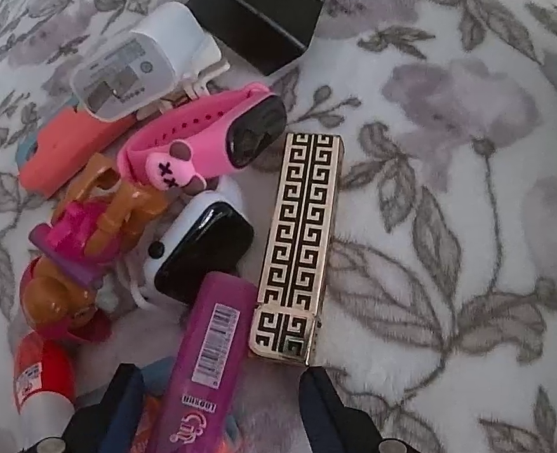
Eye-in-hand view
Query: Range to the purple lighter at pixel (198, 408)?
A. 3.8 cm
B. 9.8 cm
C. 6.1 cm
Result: B.
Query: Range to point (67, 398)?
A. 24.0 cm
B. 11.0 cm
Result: B.
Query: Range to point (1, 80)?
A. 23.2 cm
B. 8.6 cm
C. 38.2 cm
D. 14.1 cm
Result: A.
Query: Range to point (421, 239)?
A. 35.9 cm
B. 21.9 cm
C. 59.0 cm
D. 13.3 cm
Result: D.
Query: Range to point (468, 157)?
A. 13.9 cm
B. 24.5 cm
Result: A.
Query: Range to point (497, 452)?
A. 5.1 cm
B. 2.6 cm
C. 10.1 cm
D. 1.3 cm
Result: C.
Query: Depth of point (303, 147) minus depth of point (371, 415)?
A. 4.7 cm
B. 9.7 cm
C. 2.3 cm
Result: C.
